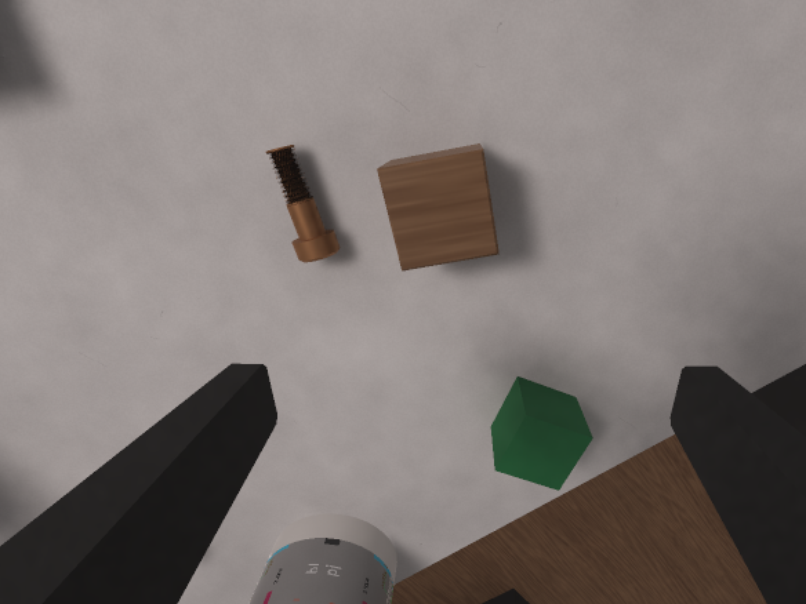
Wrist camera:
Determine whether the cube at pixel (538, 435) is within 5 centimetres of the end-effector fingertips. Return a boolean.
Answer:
false
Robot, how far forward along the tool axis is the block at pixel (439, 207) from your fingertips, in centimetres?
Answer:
6.8 centimetres
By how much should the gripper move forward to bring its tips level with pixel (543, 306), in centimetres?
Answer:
10.0 centimetres
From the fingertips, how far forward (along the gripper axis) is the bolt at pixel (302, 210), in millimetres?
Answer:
86 millimetres
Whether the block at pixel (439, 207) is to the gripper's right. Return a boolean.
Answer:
false
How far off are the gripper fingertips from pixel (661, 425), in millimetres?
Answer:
158 millimetres
